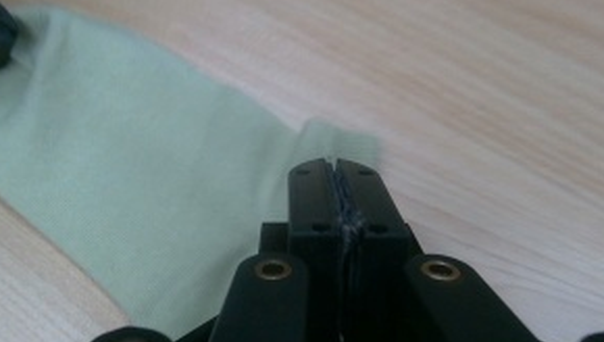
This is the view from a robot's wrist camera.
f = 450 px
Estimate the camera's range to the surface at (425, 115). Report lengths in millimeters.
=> roughly 163mm
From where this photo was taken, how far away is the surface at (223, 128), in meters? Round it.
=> roughly 0.16m
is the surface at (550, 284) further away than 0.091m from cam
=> yep
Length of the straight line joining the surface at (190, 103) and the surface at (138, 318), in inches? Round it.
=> roughly 3in
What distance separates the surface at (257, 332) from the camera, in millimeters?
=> roughly 58mm
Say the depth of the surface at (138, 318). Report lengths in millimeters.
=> roughly 129mm
